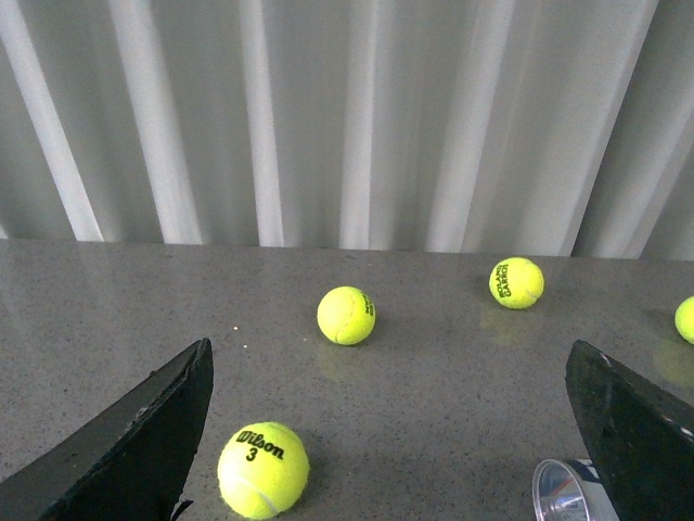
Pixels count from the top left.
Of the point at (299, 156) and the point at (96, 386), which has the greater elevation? the point at (299, 156)
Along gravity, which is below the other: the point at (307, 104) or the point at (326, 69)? the point at (307, 104)
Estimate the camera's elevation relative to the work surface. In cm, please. ~34.7 cm
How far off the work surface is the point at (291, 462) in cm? ~5.3 cm
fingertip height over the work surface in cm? ~27.7 cm
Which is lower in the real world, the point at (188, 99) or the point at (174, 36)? the point at (188, 99)
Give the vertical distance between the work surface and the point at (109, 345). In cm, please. ~0.0 cm
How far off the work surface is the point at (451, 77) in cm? ~27.0 cm
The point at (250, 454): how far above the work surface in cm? ~6.1 cm
